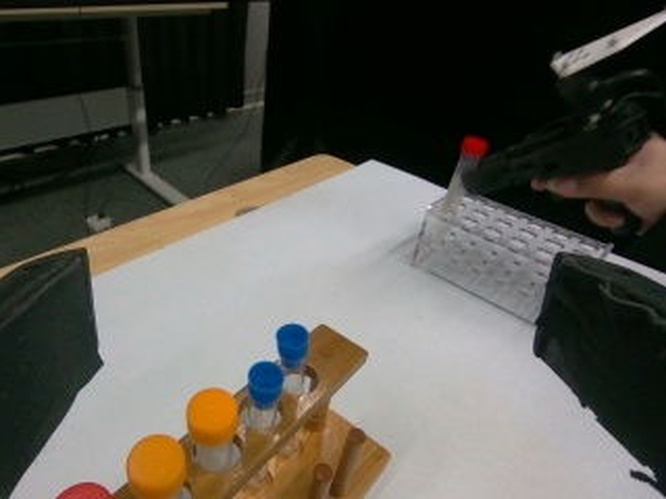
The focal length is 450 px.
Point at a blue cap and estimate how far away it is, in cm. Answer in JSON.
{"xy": [265, 373], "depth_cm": 20.3}
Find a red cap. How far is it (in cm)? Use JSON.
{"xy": [473, 148], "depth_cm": 40.8}
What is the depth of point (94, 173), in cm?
195.3
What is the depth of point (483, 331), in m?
0.41
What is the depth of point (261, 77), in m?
2.81
